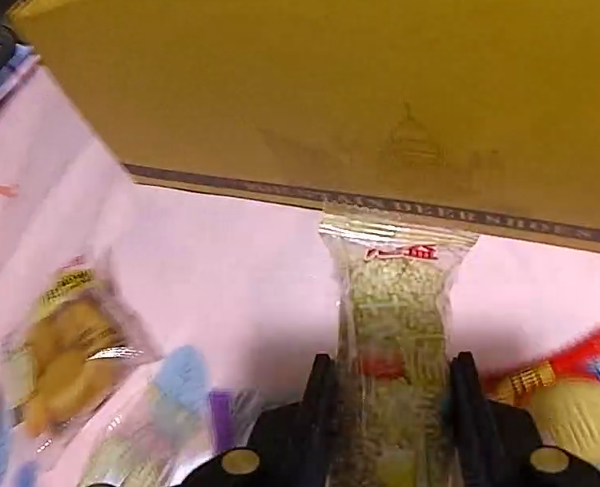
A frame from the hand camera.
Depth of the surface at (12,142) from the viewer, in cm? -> 35.0
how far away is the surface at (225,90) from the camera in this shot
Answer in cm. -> 16.3
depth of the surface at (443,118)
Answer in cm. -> 13.4
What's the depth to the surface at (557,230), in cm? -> 15.9
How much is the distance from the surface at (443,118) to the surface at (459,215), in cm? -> 5.2
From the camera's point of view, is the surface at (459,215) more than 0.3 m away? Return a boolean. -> false
